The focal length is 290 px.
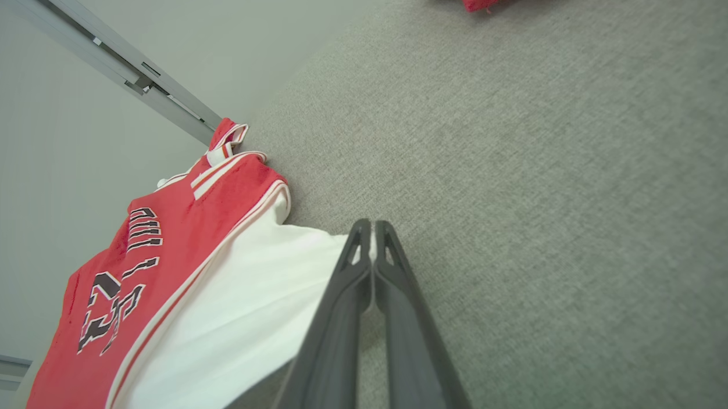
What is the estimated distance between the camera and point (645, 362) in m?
0.07

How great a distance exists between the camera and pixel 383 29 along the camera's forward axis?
0.25m

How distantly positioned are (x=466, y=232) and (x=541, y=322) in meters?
0.04

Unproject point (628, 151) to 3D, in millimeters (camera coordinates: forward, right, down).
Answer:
(90, 85, -17)

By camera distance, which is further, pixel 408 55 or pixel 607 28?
pixel 408 55

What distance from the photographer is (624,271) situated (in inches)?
3.03

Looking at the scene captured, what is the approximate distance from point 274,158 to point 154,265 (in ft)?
0.37

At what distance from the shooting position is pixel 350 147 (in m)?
0.18

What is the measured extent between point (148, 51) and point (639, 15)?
2.360 ft

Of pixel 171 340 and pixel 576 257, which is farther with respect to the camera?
pixel 171 340

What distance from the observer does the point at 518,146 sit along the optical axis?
117 millimetres

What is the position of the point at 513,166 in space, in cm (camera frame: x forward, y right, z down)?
(11.4, 5.9, -1.5)

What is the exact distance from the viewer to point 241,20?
0.56 metres

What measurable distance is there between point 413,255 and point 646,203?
76 millimetres

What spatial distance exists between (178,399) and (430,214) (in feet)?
0.47

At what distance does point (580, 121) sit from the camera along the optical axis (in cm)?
10.5

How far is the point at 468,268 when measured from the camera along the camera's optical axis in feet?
0.34

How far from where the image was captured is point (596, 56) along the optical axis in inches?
4.46

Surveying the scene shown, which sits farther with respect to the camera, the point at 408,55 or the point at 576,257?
the point at 408,55

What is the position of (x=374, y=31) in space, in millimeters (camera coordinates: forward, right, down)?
(262, 9, -159)

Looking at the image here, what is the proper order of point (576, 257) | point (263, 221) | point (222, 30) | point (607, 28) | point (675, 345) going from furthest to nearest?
point (222, 30) → point (263, 221) → point (607, 28) → point (576, 257) → point (675, 345)

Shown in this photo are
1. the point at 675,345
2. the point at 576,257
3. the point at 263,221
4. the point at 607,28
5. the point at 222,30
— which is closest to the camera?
the point at 675,345

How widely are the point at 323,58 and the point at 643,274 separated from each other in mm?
317
